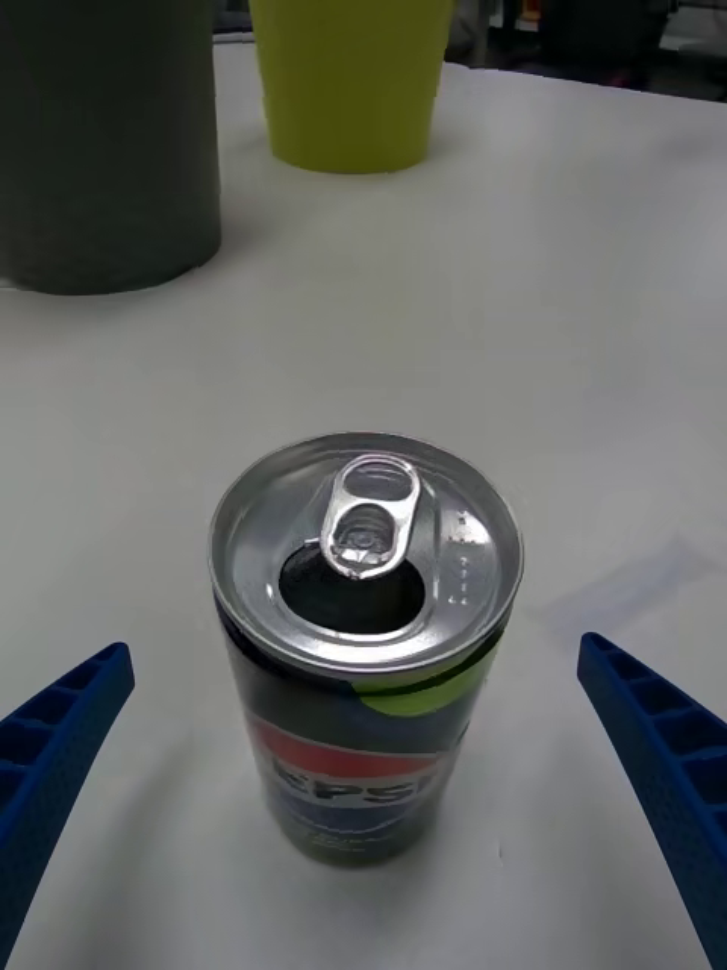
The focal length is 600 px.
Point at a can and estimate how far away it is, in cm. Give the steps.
Location: (362, 617)
Endpoints: (234, 678), (510, 607)
Apparent size = √((510 - 234)² + (678 - 607)²) = 285 px
Physical size ≈ 4.9 cm
Depth = focal length × physical size / apparent size = 600 × 4.9 / 285 = 10.3 cm
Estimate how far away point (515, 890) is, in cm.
15.2
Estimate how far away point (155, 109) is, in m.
0.326
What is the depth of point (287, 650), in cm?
8.6
